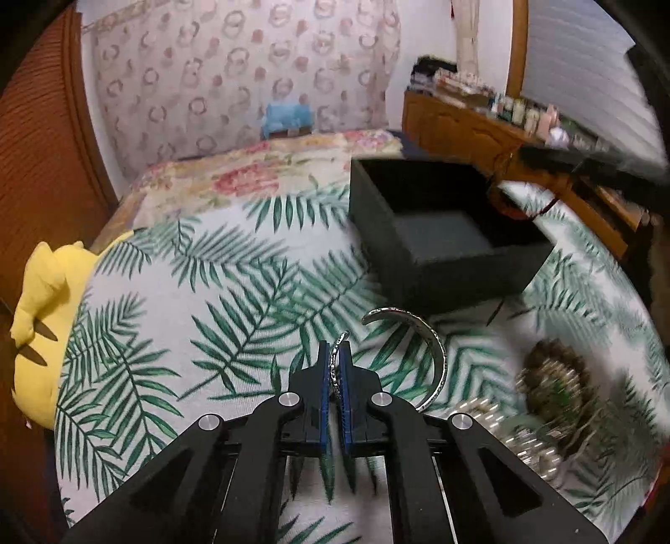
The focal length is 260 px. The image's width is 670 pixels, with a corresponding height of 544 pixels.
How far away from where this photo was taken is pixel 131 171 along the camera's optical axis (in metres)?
1.425

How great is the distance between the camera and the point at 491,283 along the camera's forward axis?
0.500 feet

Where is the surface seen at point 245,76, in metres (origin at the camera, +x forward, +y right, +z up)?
(1.285, -0.626, 1.460)

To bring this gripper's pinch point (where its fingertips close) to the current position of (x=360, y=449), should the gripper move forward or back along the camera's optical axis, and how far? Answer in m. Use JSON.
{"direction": "back", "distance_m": 0.064}

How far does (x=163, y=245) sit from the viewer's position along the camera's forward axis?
21.3 centimetres

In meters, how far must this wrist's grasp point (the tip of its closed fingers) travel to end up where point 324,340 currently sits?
0.026

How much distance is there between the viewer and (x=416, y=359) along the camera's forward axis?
0.147 metres

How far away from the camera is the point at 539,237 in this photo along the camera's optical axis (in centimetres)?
14.9

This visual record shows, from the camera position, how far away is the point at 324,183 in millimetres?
869

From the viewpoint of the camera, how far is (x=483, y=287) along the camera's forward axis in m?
0.154

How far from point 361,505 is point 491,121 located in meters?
1.680

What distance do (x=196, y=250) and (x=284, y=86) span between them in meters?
1.891

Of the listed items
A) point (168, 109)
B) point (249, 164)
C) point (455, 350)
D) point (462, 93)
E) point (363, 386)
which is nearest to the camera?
point (363, 386)

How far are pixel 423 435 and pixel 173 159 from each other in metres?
2.178

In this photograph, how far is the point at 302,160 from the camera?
1012 millimetres

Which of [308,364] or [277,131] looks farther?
[277,131]

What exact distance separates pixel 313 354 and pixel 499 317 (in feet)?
0.454

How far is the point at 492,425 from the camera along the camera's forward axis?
0.378 feet

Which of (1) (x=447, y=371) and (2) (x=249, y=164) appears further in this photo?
(2) (x=249, y=164)

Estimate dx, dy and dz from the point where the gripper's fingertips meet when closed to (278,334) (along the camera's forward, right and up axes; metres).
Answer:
(0.027, -0.035, 0.004)

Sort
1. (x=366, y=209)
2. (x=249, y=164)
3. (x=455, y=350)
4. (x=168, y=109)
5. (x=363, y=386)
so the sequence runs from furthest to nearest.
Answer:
(x=168, y=109)
(x=249, y=164)
(x=366, y=209)
(x=455, y=350)
(x=363, y=386)

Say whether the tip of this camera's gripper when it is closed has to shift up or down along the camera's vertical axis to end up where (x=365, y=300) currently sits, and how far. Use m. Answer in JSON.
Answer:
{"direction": "up", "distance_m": 0.024}

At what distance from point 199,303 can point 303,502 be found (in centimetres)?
14.9

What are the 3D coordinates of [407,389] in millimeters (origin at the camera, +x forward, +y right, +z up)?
(135, 42, -60)

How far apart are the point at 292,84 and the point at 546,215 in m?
1.907

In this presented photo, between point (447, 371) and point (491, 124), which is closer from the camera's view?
point (447, 371)

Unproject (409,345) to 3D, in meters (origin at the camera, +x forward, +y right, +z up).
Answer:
(0.153, 0.046, -0.038)
